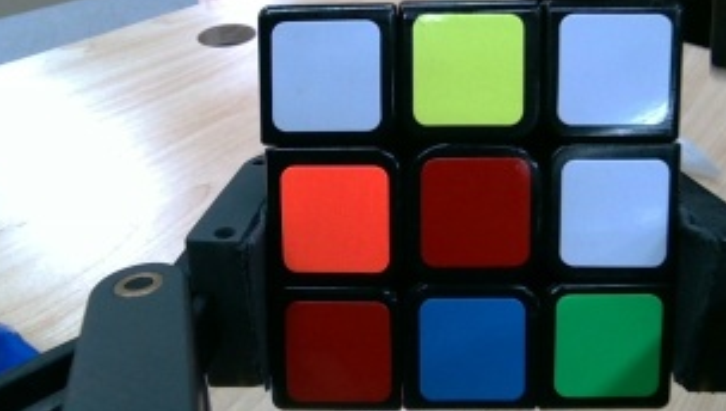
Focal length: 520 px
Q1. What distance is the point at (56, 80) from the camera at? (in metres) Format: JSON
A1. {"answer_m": 0.39}

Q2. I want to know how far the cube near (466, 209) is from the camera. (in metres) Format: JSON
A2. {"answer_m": 0.07}

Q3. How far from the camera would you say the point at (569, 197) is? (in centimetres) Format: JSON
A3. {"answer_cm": 7}

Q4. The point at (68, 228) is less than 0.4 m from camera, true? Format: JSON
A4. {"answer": true}

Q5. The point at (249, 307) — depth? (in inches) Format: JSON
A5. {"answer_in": 3}

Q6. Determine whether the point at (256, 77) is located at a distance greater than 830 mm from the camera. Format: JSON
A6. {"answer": false}

